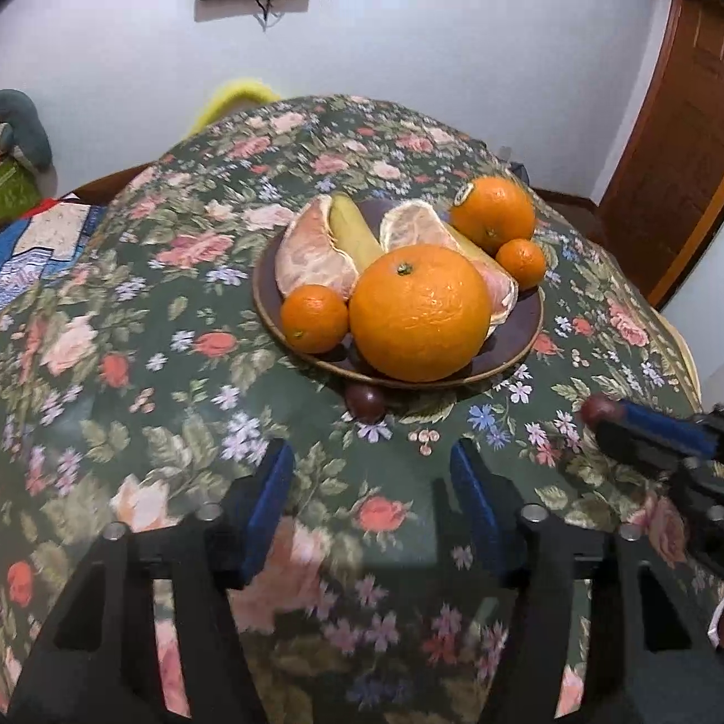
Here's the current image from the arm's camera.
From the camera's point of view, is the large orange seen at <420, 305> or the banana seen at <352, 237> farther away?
the banana
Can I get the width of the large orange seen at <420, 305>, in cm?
roughly 6.2 cm
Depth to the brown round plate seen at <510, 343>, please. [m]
roughly 0.187 m
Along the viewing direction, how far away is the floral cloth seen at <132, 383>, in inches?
roughly 6.0 in
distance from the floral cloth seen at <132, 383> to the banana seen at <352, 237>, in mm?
roughly 156 mm
